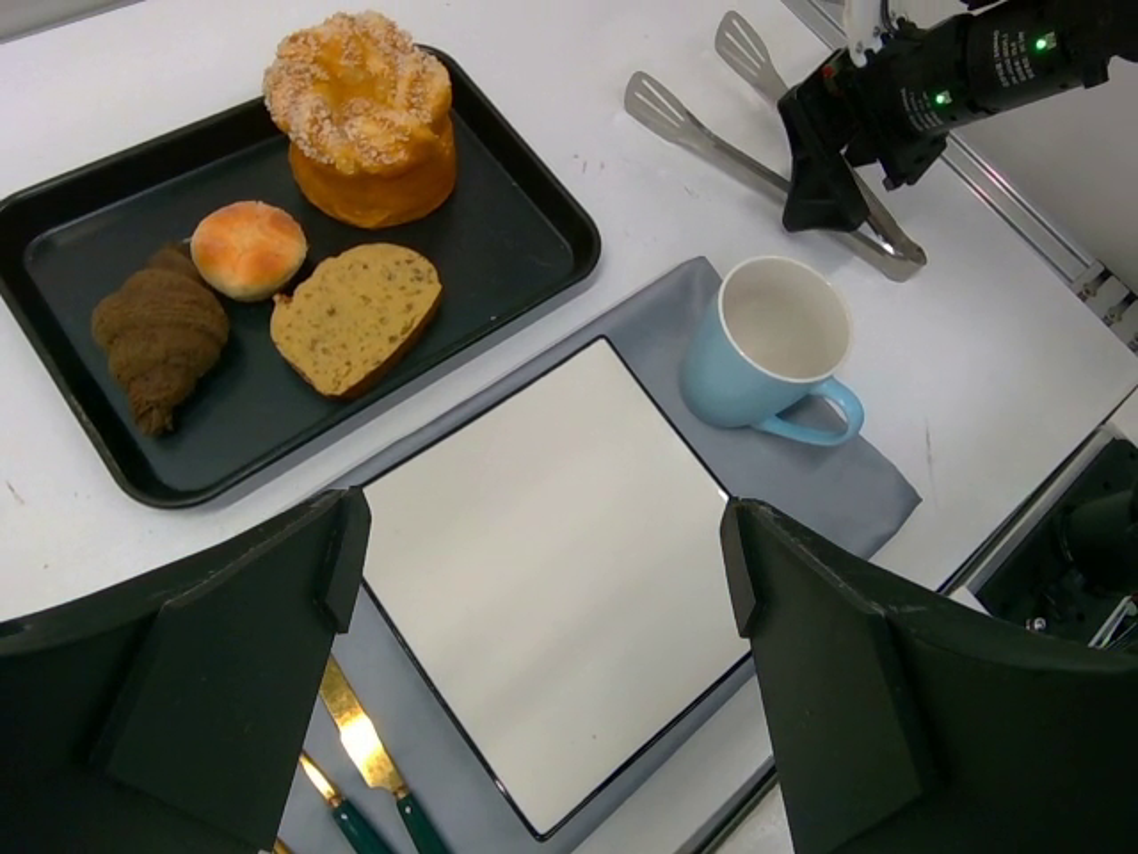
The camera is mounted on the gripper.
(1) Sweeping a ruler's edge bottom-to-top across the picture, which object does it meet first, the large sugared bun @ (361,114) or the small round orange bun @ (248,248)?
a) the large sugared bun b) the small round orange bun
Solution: b) the small round orange bun
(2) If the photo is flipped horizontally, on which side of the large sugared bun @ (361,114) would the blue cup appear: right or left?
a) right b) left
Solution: b) left
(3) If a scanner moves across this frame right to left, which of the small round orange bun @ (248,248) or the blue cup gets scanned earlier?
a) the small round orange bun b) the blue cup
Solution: b) the blue cup
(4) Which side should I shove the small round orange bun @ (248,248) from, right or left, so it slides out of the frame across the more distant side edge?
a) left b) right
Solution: a) left
